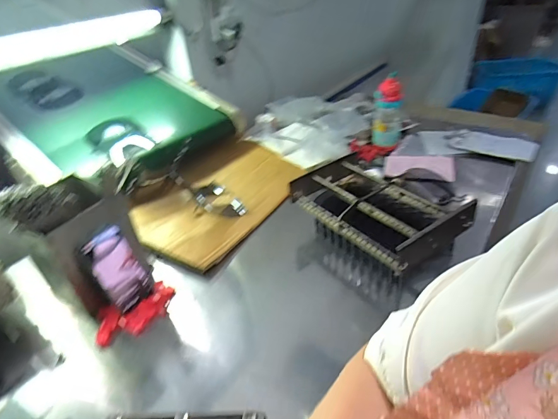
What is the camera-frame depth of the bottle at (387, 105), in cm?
109.7
